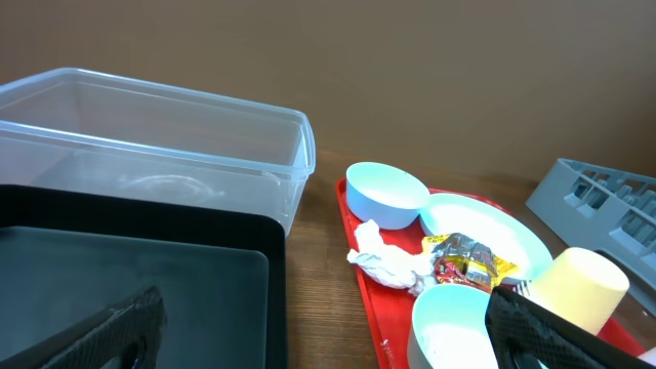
Check the distance from my fingertips to the black tray at (37,209). Measure in cm. Just the number. 33
Check the distance from my fingertips to the red tray at (387,301). Measure in cm. Just the number. 26
Check the distance from my fingertips to the white tissue at (400,270). Measure in cm. Just the number. 25
Check the distance from my fingertips to the light blue bowl at (385,180). Measure in cm. Just the number. 40
